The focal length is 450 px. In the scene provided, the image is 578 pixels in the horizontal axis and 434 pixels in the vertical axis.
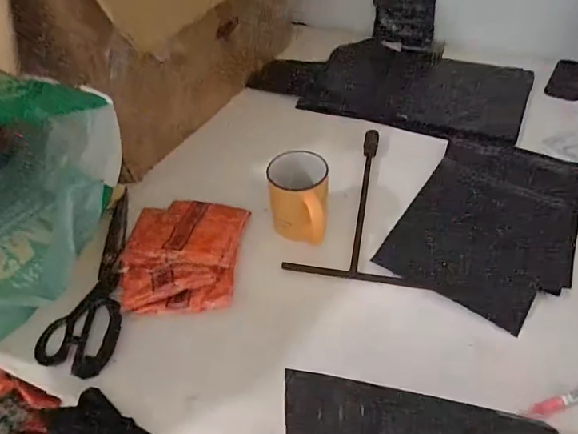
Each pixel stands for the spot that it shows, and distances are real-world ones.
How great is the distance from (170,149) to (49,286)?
1.083ft

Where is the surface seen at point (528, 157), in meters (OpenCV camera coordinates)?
(0.374, -0.093, 0.701)

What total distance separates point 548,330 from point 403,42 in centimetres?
71.8

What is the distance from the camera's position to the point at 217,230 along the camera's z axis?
1.966ft

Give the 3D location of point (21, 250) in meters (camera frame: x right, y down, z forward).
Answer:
(-0.317, 0.039, 0.546)

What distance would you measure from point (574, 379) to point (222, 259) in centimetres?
40.5

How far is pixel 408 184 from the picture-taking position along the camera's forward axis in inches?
26.77

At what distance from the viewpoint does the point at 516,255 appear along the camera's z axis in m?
0.555

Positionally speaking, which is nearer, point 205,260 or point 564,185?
point 205,260

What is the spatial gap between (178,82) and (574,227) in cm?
61.8

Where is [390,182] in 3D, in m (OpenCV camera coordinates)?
(0.156, -0.053, 0.691)

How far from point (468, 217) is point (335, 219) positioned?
180 mm

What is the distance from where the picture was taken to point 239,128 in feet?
2.724

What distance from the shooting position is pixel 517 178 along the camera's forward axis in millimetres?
659

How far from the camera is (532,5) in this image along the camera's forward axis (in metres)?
1.023

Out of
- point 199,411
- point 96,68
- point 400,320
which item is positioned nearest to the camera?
point 199,411

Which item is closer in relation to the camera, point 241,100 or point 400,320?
point 400,320

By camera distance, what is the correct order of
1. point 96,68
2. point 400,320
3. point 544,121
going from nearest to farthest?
point 400,320 → point 96,68 → point 544,121

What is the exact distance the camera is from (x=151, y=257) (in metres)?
0.562

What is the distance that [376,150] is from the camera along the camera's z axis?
0.740 m

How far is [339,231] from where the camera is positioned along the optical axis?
61.9cm

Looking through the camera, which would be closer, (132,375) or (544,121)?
(132,375)

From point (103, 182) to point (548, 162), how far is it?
2.065ft
